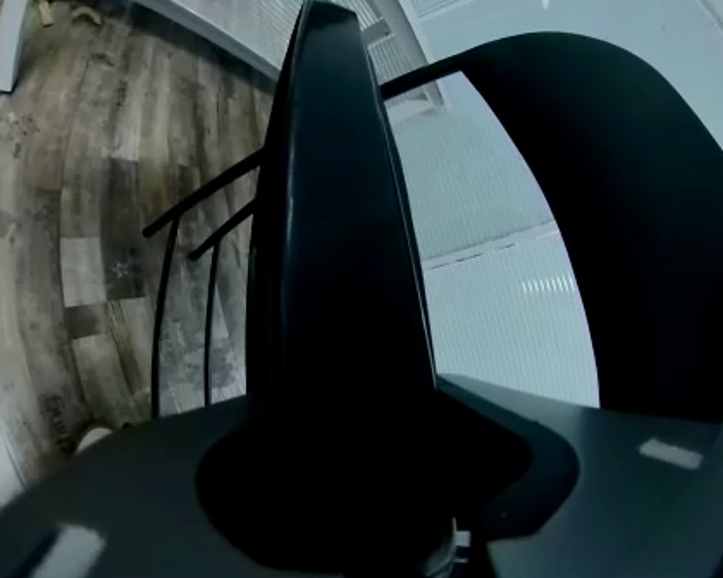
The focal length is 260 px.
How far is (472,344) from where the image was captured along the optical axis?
100.8cm

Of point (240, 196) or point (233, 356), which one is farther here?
point (240, 196)

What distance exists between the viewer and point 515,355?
3.057 ft

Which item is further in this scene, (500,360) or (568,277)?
(500,360)

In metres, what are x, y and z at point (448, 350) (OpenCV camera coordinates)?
(0.364, 0.266, 1.060)

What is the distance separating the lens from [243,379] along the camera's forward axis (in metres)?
0.728

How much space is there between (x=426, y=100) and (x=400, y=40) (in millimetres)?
362

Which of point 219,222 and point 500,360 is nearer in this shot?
point 219,222

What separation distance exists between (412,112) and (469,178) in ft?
1.153

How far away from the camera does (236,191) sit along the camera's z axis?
0.826 m

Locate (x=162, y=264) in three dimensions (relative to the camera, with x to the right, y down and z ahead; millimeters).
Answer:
(-515, -50, 583)

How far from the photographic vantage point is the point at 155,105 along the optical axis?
565 millimetres

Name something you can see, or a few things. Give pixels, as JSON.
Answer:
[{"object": "backrest", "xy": [642, 229]}, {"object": "seat", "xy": [338, 265]}]

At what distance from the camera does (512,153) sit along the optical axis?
0.809 meters

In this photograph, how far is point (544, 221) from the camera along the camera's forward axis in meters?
0.802

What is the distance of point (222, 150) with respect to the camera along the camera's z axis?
31.01 inches

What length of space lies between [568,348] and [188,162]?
1492mm

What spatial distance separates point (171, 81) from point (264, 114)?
45.9 cm
